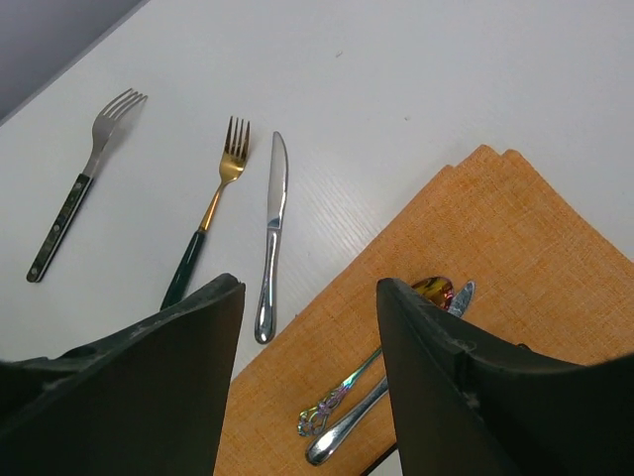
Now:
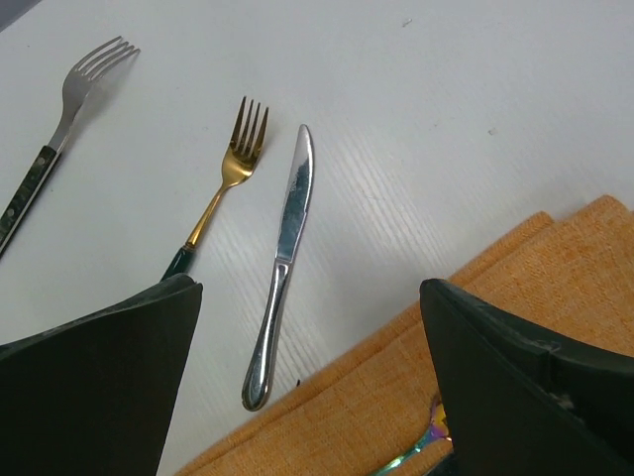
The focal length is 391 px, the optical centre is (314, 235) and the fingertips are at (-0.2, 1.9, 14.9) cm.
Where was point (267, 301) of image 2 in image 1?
[265, 260]
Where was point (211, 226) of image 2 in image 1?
[217, 213]
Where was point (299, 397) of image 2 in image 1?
[297, 322]
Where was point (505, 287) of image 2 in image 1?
[427, 213]
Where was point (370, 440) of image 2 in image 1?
[354, 344]
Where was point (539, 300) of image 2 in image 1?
[452, 221]
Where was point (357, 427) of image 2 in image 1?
[342, 335]
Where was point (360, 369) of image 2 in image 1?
[338, 288]
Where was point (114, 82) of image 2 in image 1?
[130, 122]
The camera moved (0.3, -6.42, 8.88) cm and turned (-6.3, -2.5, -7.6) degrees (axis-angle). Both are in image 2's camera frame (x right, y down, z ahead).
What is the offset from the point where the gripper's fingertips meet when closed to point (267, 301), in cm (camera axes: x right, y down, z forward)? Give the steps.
Match in image 1: (265, 260)
Lens distortion: small
Corrected for the turn = (265, 260) rotated by (6.3, 2.5, 7.6) degrees = (282, 212)
Shift in y = 212 − 301 = -89 px
Pixels from centre = 212 − 235 = -23 px
Depth = (focal length × move down − pixels from centre × move ahead) ÷ shift = (391 × (-6.42) − (-23) × 8.88) ÷ (-89) = (-2510.22 − (-204.24)) ÷ (-89) = -2305.98 ÷ (-89) = 25.9 cm
Right of the camera = (x − centre x) × depth ÷ focal length = (267 − 314) × 25.9 ÷ 391 = -3.1 cm
Down from the camera = (y − centre y) × depth ÷ focal length = (301 − 235) × 25.9 ÷ 391 = 4.4 cm
Offset = (right, down, depth) − fingertips = (-3.1, 4.4, 25.9) − (-0.2, 1.9, 14.9) = (-2.9, 2.5, 11.0) cm
Is that point where the fingertips would close? no
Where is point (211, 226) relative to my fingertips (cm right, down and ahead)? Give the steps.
Match in image 1: (217, 213)
Lens distortion: small
Corrected for the turn = (217, 213) rotated by (6.3, 2.5, 7.6) degrees = (240, 158)
Shift in y = 158 − 226 = -68 px
Pixels from centre = 158 − 235 = -77 px
Depth = (focal length × move down − pixels from centre × move ahead) ÷ shift = (391 × (-6.42) − (-77) × 8.88) ÷ (-68) = (-2510.22 − (-683.76)) ÷ (-68) = -1826.46 ÷ (-68) = 26.9 cm
Right of the camera = (x − centre x) × depth ÷ focal length = (211 − 314) × 26.9 ÷ 391 = -7.1 cm
Down from the camera = (y − centre y) × depth ÷ focal length = (226 − 235) × 26.9 ÷ 391 = -0.6 cm
Offset = (right, down, depth) − fingertips = (-7.1, -0.6, 26.9) − (-0.2, 1.9, 14.9) = (-6.9, -2.5, 12.0) cm
Is that point where the fingertips would close? no
